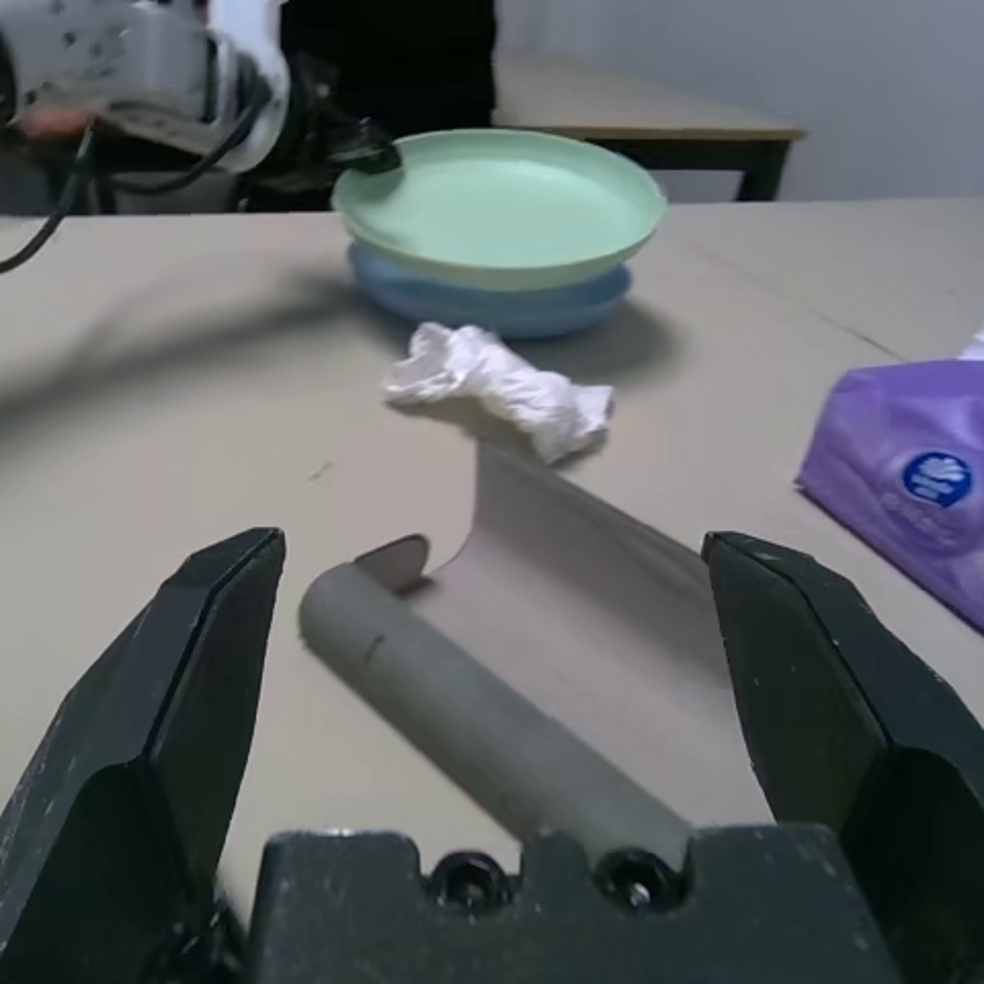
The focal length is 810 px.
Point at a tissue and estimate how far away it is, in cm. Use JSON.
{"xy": [449, 363], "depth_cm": 39.2}
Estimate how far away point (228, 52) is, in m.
0.402
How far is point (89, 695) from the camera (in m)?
0.084
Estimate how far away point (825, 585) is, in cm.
9.9
